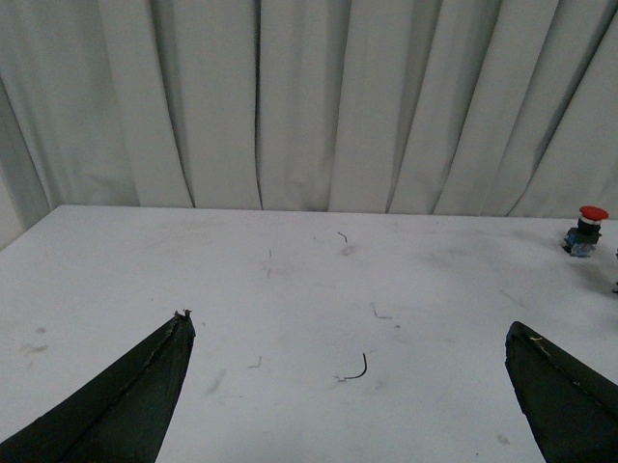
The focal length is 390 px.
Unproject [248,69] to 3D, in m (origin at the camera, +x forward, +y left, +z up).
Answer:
(0.545, 0.086, 0.238)

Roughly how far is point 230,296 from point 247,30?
1.170ft

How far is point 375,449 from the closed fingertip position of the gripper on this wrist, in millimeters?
284

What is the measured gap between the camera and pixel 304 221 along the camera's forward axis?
0.673 m

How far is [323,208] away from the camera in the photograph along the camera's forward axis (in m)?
0.697

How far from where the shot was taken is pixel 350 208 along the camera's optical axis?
0.689 meters

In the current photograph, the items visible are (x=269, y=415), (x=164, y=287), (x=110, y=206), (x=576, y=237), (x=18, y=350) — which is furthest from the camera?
(x=110, y=206)

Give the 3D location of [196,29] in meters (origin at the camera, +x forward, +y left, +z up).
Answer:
(0.513, 0.151, 0.280)

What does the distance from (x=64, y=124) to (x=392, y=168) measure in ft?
1.722

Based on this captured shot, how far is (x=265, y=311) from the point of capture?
475 mm

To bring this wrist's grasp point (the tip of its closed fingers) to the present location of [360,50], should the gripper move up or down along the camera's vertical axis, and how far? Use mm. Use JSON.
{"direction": "up", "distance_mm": 278}

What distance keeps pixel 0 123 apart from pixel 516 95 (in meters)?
0.757

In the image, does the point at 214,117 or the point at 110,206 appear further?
the point at 110,206

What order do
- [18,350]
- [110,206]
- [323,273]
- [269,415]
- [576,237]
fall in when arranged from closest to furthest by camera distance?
[269,415] → [18,350] → [323,273] → [576,237] → [110,206]

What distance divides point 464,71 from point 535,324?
0.364m

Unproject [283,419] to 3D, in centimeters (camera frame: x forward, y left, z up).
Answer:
(35.1, 2.3, -16.6)

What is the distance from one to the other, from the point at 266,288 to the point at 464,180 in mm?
385

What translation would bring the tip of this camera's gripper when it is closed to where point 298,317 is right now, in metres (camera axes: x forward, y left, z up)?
(0.366, 0.021, -0.076)

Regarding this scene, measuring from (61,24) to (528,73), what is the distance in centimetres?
64.5

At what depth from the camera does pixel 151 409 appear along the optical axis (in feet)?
0.263

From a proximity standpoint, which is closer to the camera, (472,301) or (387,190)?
(472,301)

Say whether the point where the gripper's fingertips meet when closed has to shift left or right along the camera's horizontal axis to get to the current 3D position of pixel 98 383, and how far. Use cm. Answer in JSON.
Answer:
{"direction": "left", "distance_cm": 4.9}

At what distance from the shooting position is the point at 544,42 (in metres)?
0.523

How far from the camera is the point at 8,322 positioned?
1.451ft

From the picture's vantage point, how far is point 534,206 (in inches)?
27.26

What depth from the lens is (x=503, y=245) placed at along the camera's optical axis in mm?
630
